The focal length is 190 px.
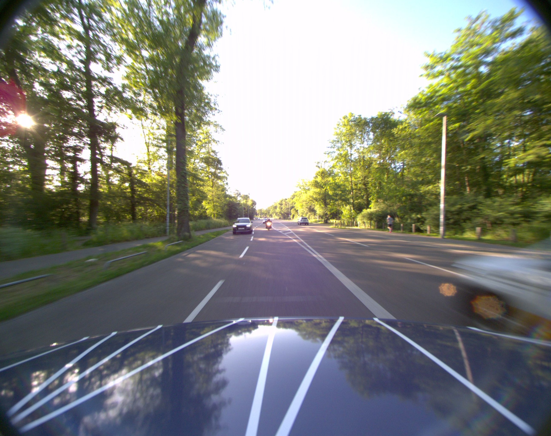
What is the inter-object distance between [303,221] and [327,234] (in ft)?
63.1

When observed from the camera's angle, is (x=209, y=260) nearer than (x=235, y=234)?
Yes

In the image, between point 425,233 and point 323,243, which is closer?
point 323,243

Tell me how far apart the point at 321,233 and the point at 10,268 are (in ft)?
61.8

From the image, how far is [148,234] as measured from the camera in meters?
14.3

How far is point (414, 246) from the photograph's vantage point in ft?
35.2

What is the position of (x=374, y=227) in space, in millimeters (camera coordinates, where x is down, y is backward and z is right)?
(1010, -25729, 12988)

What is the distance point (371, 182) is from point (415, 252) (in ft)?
99.5

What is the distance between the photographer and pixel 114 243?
11436mm

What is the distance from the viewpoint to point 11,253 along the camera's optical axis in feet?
23.5

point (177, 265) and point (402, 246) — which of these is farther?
point (402, 246)

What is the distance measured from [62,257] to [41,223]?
7547mm

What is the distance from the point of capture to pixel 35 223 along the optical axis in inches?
482

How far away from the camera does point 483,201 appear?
13.7 metres

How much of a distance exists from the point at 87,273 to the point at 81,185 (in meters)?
13.2

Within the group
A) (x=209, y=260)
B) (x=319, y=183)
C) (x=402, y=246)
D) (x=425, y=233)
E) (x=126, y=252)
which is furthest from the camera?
(x=319, y=183)

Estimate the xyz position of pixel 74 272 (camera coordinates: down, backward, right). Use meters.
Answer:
(1.61, -6.02, -6.28)

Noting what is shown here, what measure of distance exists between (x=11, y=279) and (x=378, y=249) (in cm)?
1358

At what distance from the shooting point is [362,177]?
1379 inches

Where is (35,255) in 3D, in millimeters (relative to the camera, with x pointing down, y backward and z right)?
(1446, -7940, -9907)

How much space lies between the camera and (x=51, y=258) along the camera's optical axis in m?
8.00

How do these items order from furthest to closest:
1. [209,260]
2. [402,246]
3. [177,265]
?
[402,246]
[209,260]
[177,265]

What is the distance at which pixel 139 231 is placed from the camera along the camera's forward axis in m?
14.2
